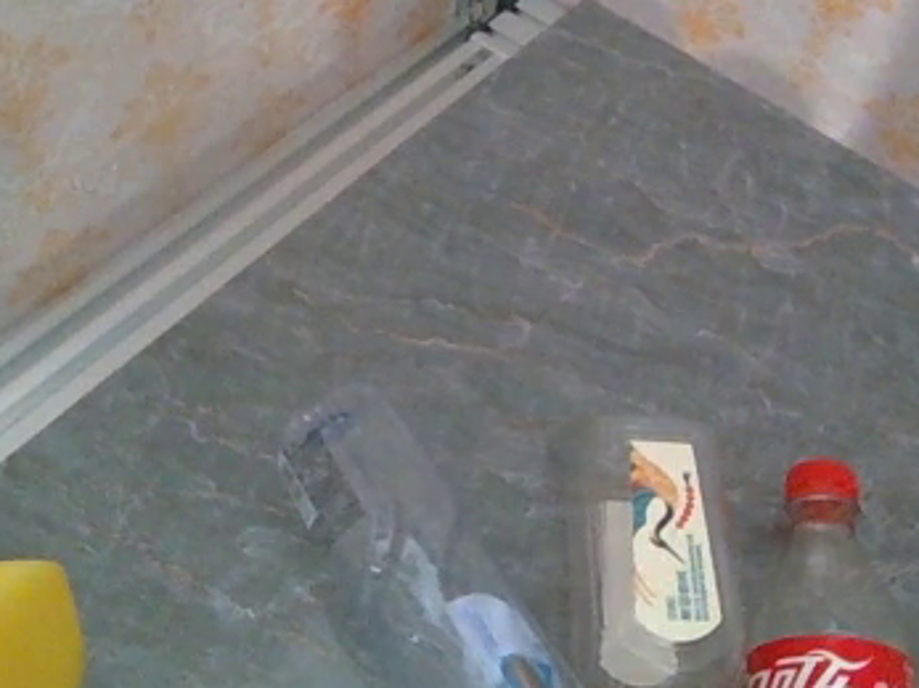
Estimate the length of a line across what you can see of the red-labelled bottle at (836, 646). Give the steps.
Actual size ≈ 5.6 cm
Edges: (750, 646), (907, 646)
Size in pixels = 907 - 750 = 157 px
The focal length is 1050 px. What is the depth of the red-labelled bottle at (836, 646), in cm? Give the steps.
Distance from the camera = focal length * actual size / size in pixels = 1050 * 5.6 / 157 = 37.5 cm
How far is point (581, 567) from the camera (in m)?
0.410
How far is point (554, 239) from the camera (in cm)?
54.8
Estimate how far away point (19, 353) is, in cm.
48.7
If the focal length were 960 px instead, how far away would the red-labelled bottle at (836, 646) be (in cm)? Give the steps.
Distance from the camera = focal length * actual size / size in pixels = 960 * 5.6 / 157 = 34.2 cm
